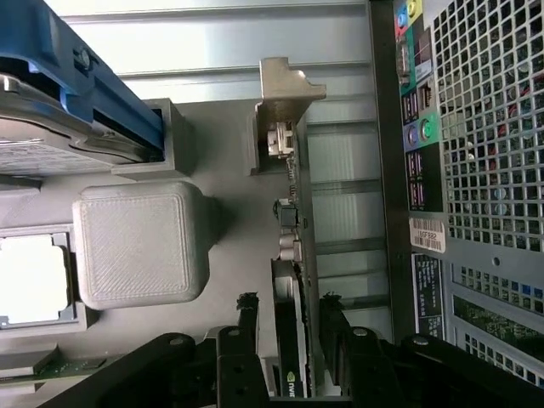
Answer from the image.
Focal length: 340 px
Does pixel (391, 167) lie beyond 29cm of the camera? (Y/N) N
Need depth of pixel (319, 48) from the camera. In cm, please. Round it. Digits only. 22
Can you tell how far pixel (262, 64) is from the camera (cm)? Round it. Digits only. 10
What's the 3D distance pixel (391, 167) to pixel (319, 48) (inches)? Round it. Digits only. 4
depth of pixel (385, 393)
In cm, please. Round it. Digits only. 7
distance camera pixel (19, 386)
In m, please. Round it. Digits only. 0.19
